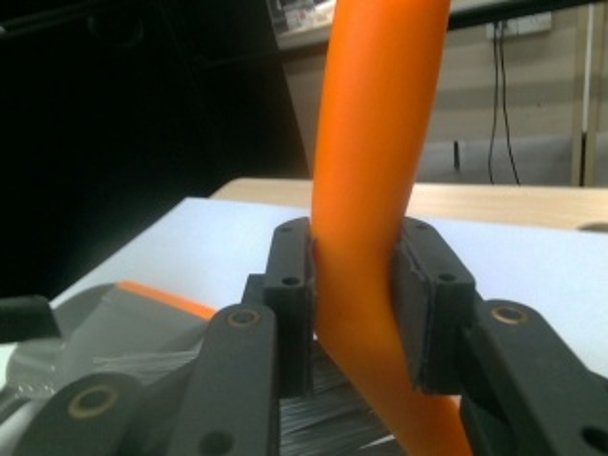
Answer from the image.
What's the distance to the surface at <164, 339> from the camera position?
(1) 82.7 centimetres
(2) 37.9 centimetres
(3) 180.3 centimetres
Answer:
(2) 37.9 centimetres
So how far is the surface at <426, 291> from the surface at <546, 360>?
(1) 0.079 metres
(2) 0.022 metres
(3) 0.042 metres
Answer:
(2) 0.022 metres
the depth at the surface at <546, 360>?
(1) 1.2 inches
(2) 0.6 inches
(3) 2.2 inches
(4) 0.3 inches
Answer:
(3) 2.2 inches
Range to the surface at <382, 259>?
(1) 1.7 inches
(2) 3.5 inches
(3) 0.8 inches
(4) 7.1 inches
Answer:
(2) 3.5 inches
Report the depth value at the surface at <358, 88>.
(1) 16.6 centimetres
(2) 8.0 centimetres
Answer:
(2) 8.0 centimetres
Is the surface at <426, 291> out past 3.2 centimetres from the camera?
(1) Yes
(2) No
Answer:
(1) Yes
